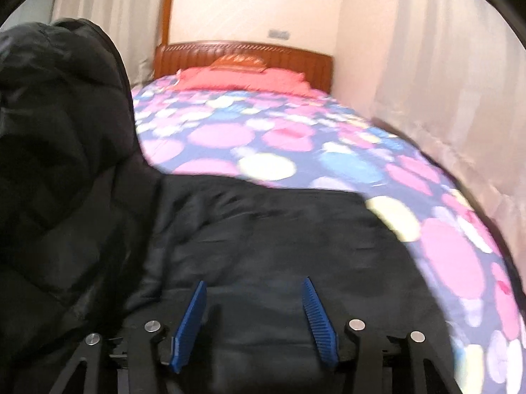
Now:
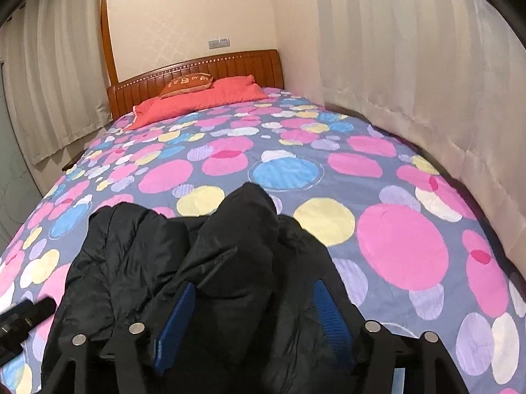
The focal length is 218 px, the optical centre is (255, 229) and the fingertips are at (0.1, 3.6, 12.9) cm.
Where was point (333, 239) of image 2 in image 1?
[404, 237]
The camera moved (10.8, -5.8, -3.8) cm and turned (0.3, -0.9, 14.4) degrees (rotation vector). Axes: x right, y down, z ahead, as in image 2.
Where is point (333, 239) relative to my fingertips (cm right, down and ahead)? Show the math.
In image 1: (404, 237)
Lens distortion: too large to triangulate
Estimated depth ≈ 30.6 cm
Right of the camera ≈ 11.5 cm
Down from the camera ≈ 1.4 cm
From the fingertips = (right, down, depth) − fingertips = (11.5, 1.4, 30.6) − (0.1, 3.6, 12.9) = (11.4, -2.2, 17.7) cm
Between the fingers? no
